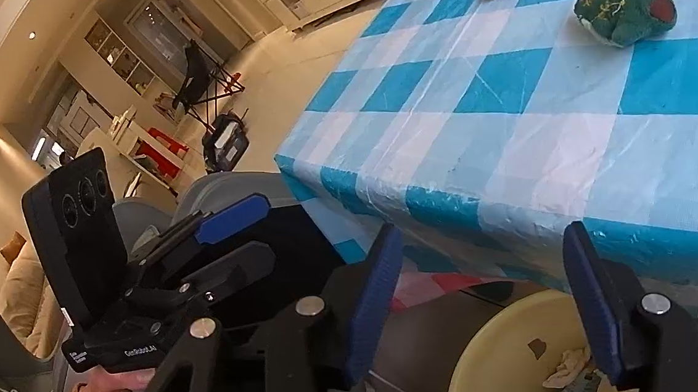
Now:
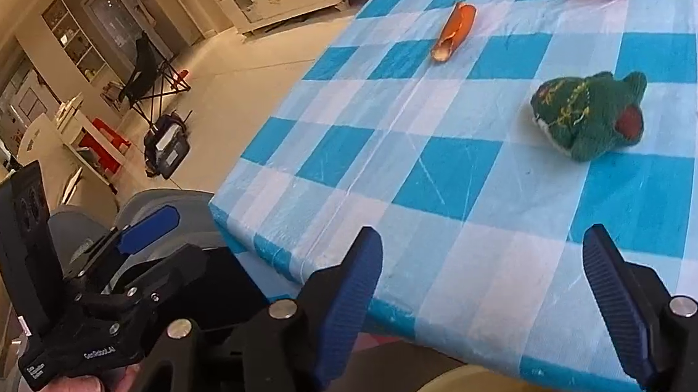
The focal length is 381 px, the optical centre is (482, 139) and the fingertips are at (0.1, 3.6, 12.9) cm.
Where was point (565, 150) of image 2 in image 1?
[607, 40]
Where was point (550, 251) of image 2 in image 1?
[602, 125]
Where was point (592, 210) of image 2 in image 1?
[637, 88]
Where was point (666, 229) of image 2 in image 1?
out of view
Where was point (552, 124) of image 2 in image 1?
[594, 20]
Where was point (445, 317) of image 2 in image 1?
[507, 196]
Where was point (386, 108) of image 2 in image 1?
[442, 42]
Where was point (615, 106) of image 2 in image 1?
out of view
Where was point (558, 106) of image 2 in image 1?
[598, 4]
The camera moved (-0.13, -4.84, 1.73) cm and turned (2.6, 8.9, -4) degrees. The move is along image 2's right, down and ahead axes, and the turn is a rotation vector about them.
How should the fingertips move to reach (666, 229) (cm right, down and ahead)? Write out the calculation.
In image 1: out of view, so can't triangulate
Depth ≈ 15.5 cm
Right of the camera ≈ 8.3 cm
Down from the camera ≈ 4.1 cm
From the fingertips = (right, down, depth) - fingertips = (8.3, 4.1, 15.5) - (0.1, 3.6, 12.9) = (8.2, 0.5, 2.6) cm
Between the fingers? no
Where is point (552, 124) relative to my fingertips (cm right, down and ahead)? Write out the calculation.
In image 1: (594, 20)
Lens distortion: too large to triangulate
Depth ≈ 20.2 cm
Right of the camera = (x - centre x) * depth / focal length = (552 - 482) * 20.2 / 381 = 3.7 cm
Down from the camera = (y - centre y) * depth / focal length = (124 - 139) * 20.2 / 381 = -0.8 cm
From the fingertips = (right, down, depth) - fingertips = (3.7, -0.8, 20.2) - (0.1, 3.6, 12.9) = (3.6, -4.4, 7.3) cm
Between the fingers? no
